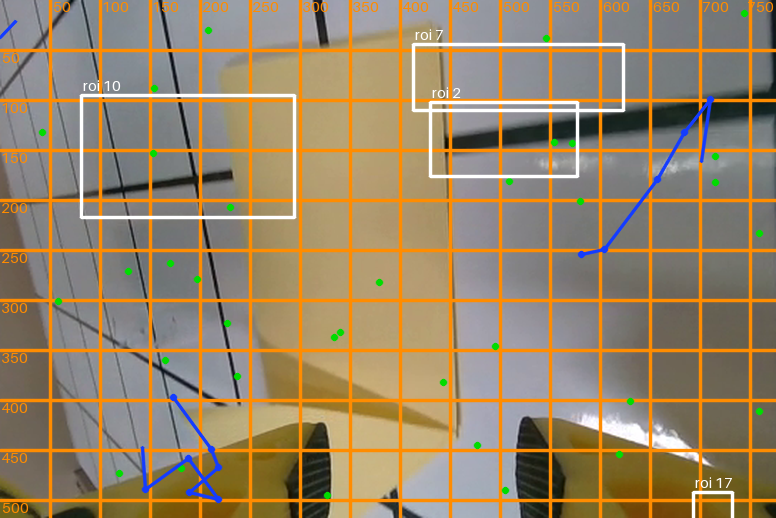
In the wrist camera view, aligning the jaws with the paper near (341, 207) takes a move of 0.02 meters left and 0.01 meters up.
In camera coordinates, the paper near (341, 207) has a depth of 0.15 meters.
